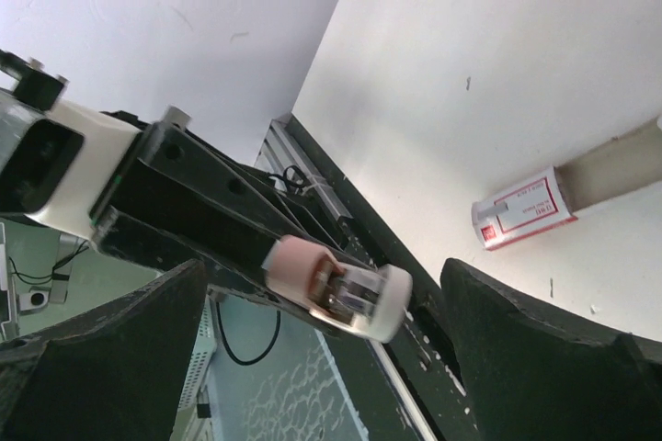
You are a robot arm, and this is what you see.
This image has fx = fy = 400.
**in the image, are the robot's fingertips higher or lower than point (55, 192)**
lower

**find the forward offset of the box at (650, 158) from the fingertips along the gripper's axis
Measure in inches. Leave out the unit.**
3.5

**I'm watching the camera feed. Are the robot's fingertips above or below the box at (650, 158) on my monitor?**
below

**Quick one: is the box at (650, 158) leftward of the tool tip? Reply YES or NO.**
NO

